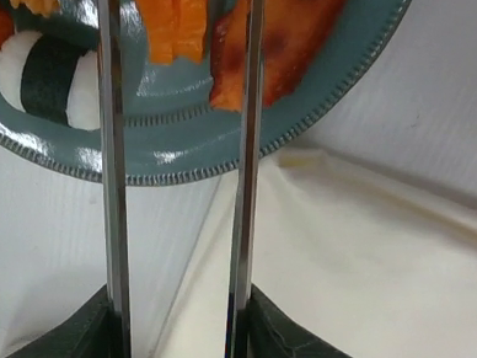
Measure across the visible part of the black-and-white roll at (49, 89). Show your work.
True size ≈ 3.1 cm
Edge pixels: (41, 116), (64, 40)
Size in pixels = √((64 − 41)² + (116 − 40)²) = 79 px
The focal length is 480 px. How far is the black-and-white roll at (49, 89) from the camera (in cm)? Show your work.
Distance = focal length × true size ÷ size in pixels = 480 × 3.1 ÷ 79 = 18.8 cm
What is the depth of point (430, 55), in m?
0.19
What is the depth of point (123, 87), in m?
0.21
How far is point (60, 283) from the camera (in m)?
0.29
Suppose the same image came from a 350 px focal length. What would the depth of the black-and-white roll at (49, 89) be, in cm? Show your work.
Distance = focal length × true size ÷ size in pixels = 350 × 3.1 ÷ 79 = 13.7 cm
